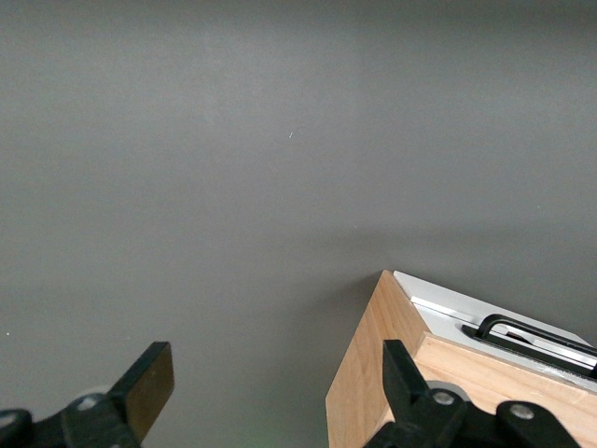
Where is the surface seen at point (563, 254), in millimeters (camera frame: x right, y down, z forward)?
(417, 42, 569)

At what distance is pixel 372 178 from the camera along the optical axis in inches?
21.55

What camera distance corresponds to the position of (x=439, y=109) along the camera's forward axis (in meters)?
0.52

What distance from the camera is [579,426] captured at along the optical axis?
15.55 inches

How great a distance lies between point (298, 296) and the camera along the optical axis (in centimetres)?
59.3

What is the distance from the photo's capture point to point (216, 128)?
533 mm

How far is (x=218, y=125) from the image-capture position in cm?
53.3

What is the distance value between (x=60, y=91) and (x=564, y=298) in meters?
0.85

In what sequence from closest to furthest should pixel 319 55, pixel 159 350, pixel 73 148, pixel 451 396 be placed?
pixel 451 396
pixel 159 350
pixel 319 55
pixel 73 148

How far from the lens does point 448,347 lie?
1.233 ft

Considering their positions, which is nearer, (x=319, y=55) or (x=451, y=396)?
(x=451, y=396)

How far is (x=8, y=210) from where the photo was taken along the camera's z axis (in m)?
0.57

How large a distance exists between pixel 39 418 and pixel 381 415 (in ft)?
2.09

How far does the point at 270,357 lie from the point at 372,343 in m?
0.20

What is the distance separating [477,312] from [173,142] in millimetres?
502

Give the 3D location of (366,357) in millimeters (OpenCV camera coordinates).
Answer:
(93, 186, 519)

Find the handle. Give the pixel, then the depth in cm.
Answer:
[552, 337], 43.0 cm
